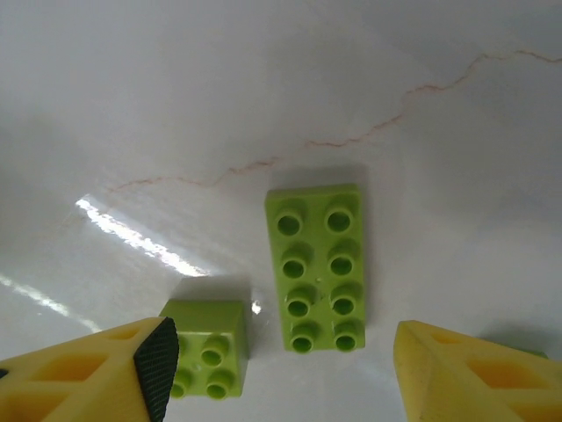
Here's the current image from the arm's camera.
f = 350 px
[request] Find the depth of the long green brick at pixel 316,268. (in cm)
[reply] 12.0 cm
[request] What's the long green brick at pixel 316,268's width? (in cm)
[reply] 3.1 cm
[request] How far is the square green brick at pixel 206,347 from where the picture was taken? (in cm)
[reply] 12.4 cm
